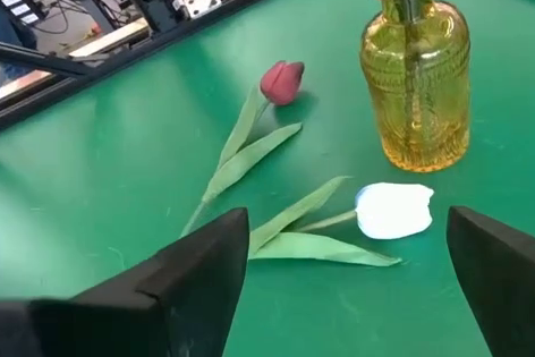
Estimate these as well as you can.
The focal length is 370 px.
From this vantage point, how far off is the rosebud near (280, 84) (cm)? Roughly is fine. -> 34 centimeters
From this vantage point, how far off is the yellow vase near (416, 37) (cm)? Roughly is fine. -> 20 centimeters
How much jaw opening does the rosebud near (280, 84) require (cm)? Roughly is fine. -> 4 centimeters
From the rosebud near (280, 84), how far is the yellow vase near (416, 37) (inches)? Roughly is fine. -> 6 inches
